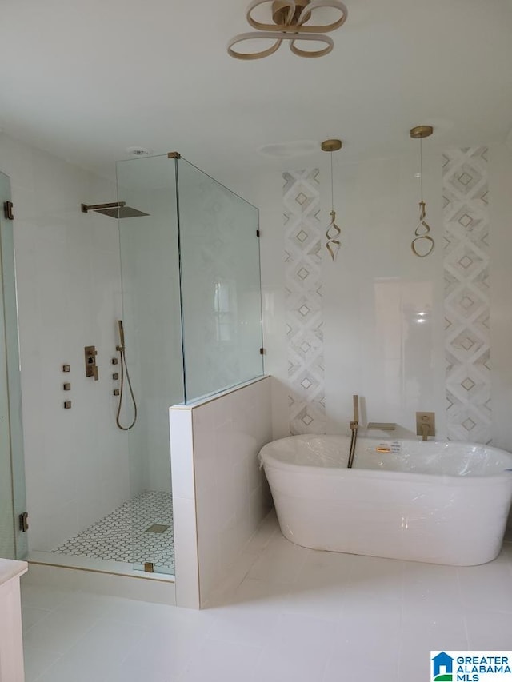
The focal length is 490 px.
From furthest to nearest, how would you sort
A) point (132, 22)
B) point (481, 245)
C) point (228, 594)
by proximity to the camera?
point (481, 245) > point (228, 594) > point (132, 22)

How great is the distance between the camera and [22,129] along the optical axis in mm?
2824

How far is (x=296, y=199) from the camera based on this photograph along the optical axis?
12.5 ft

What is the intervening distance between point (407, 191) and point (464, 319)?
1010mm

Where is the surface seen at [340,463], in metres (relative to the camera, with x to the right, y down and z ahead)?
(0.63, 0.91, 3.63)

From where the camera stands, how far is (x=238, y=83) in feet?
7.66

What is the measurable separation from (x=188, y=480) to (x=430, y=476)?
1.39 metres

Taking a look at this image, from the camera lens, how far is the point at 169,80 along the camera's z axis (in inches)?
90.2

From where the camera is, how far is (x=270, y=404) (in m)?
3.89

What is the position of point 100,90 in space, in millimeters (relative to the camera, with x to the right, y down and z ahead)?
(-762, -1226, 2379)

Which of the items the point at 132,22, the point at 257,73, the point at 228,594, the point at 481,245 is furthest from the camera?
the point at 481,245

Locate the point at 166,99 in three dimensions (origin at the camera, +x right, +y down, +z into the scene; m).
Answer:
(-0.46, -1.24, 2.49)

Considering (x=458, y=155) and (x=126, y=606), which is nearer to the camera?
(x=126, y=606)

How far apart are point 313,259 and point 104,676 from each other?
2.89m

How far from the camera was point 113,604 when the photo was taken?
2629mm

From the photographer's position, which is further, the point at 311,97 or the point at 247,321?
the point at 247,321

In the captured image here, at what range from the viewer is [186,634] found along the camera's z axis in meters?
2.35

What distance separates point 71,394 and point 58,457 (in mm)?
433

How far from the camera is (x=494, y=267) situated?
335 centimetres

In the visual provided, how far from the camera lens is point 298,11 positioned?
1760 millimetres

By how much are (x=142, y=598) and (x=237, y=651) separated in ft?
2.29

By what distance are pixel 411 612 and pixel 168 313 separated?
2.02 meters
